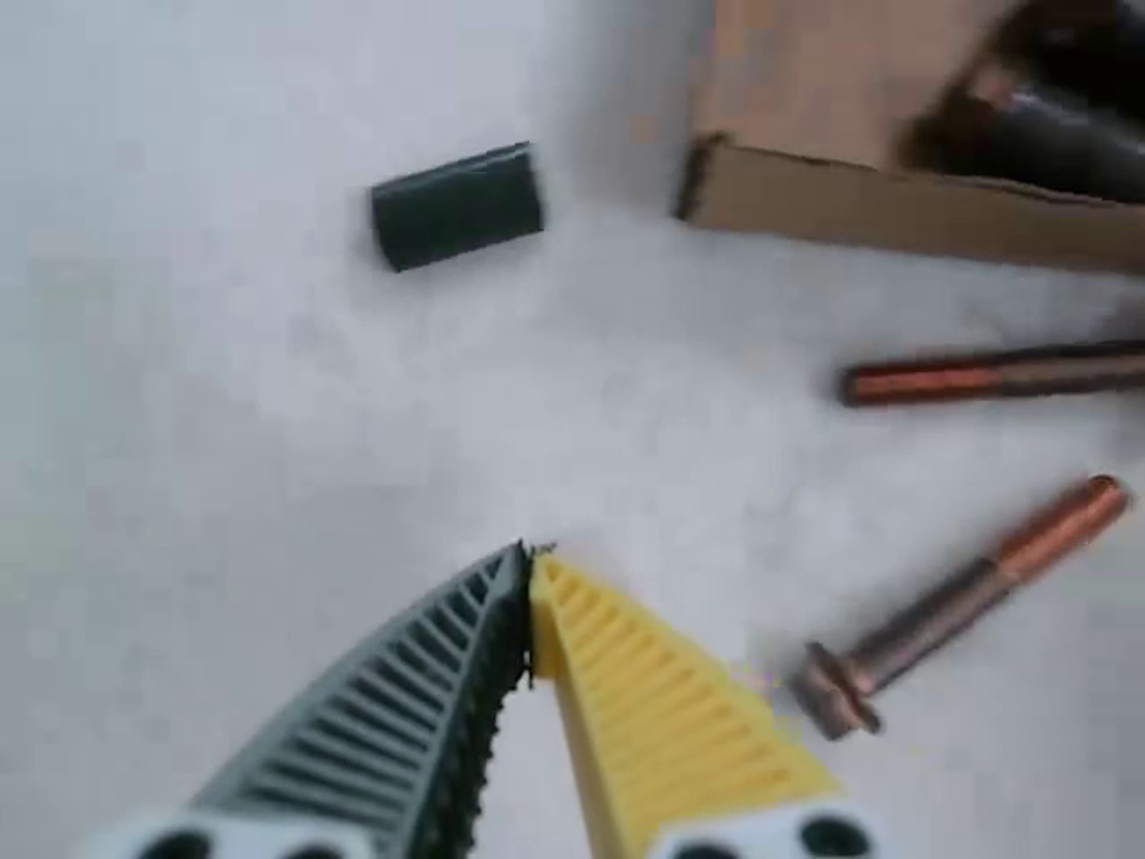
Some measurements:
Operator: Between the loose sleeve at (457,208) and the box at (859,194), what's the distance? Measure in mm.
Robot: 74
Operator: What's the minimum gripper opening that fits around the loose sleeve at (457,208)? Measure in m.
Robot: 0.017
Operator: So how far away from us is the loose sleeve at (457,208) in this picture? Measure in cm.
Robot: 15.5
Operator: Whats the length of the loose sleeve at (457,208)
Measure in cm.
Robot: 3.3
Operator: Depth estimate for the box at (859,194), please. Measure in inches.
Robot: 5.6
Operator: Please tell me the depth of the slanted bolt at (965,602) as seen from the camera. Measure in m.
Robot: 0.153
